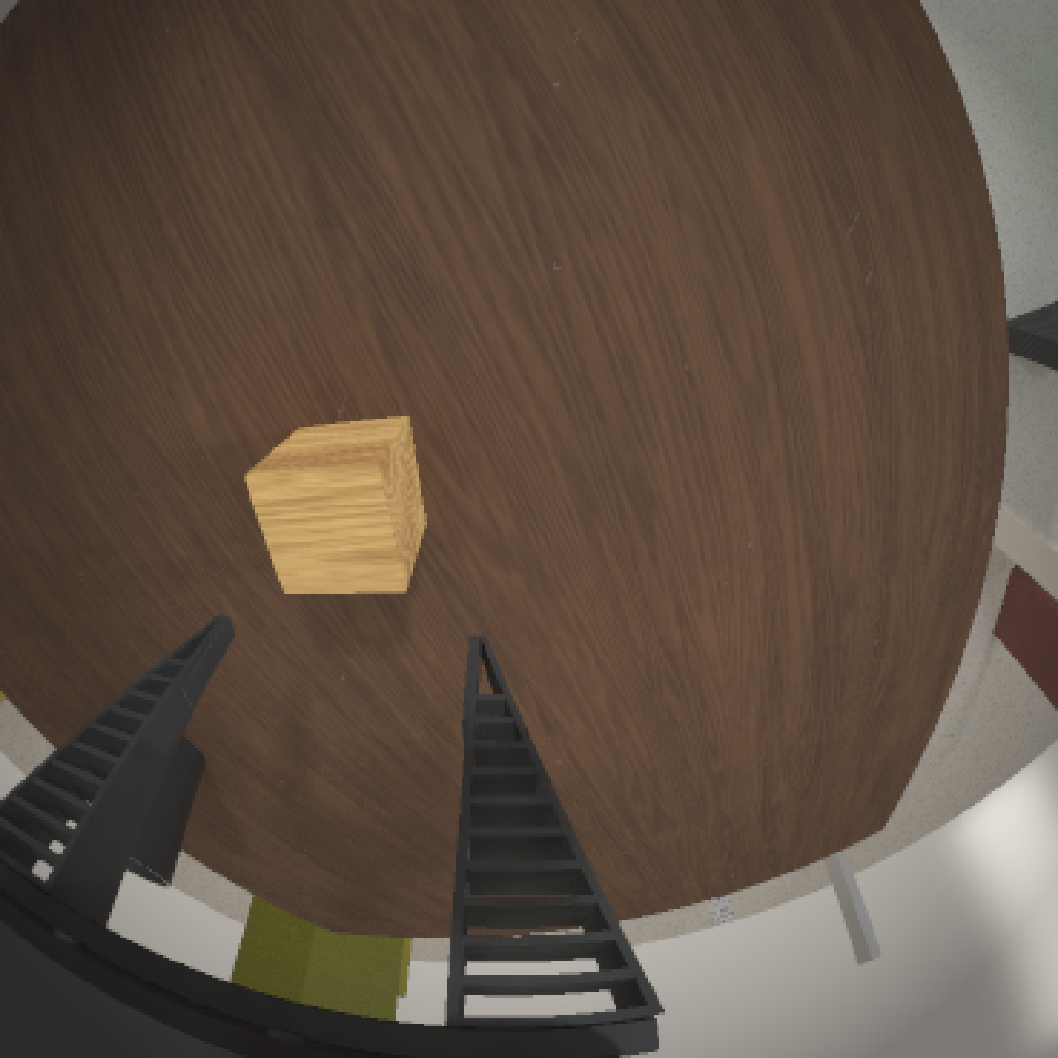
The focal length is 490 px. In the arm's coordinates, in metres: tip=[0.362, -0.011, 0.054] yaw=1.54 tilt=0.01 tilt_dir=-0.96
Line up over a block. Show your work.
Block: pixel (342, 506)
Spot straight below the gripper: (388, 526)
Error right in the picture: about -0.001 m
Error up in the picture: about 0.028 m
Picture right, in the arm's axes = (cos(yaw), sin(yaw)) = (cos(1.54), sin(1.54)) = (0.031, 1.000)
Picture up, in the arm's axes = (-sin(yaw), cos(yaw)) = (-1.000, 0.031)
Move = error right * picture right + error up * picture up = -0.001 * (0.031, 1.000) + 0.028 * (-1.000, 0.031) = (-0.028, 0.000) m
Goal = tip + move = (0.362, -0.011) + (-0.028, 0.000) = (0.334, -0.011) m
Distance to move = sqrt((-0.028)^2 + 0.000^2) = 0.028 m
Already lined up (within 0.02 m)? 0.028 >= 0.02, so no
